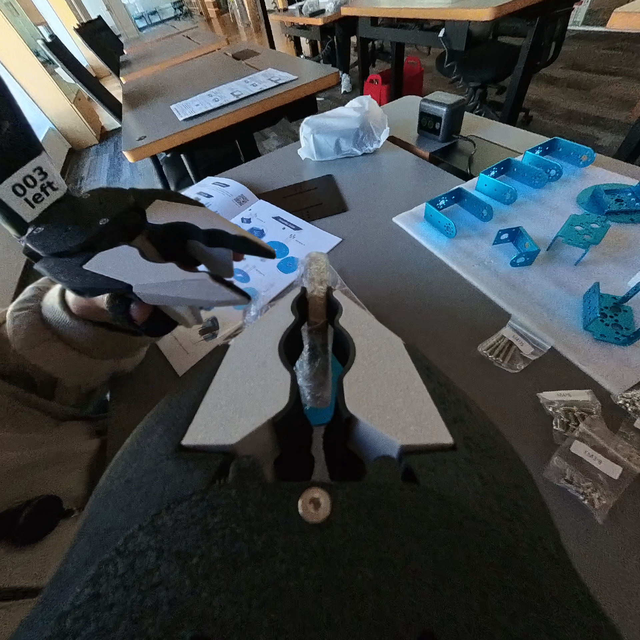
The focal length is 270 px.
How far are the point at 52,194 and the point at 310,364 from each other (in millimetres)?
217

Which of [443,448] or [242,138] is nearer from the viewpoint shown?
[443,448]

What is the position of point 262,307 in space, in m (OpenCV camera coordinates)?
(-0.076, -0.016, 0.353)

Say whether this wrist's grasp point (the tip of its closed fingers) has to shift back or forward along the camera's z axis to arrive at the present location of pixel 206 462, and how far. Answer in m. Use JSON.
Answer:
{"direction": "back", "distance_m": 0.092}

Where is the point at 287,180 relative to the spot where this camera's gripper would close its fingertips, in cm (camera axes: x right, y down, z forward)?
(-6.5, -26.3, 38.4)

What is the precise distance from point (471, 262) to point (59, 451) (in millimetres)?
481

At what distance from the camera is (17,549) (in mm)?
197

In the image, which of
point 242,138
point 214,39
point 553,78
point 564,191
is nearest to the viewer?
point 564,191

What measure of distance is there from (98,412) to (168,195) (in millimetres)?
289

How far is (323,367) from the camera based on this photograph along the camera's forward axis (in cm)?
13.8

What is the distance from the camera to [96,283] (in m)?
0.15

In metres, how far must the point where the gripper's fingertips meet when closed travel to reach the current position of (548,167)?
0.44

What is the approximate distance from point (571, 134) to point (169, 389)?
264.6 cm

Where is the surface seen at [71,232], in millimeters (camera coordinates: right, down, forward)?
(-162, -57, 175)

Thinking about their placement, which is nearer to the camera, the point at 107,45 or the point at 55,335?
the point at 55,335

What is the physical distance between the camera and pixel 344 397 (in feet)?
0.25

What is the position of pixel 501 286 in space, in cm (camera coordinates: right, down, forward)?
(20.2, -3.7, 30.0)

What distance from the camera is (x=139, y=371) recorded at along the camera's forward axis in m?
0.33

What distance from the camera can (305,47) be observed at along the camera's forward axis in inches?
126.43

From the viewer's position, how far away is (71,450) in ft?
0.87

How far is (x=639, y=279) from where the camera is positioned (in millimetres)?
265

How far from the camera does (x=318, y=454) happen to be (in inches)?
9.41

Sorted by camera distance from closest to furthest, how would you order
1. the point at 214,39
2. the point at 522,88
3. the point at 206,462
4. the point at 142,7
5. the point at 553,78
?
the point at 206,462 < the point at 522,88 < the point at 214,39 < the point at 553,78 < the point at 142,7

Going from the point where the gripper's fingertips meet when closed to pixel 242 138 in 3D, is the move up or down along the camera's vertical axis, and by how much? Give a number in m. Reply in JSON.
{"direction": "up", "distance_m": 0.635}

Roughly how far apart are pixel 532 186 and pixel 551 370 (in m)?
0.29

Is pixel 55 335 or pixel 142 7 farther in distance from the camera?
pixel 142 7

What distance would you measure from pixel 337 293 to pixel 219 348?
59 mm
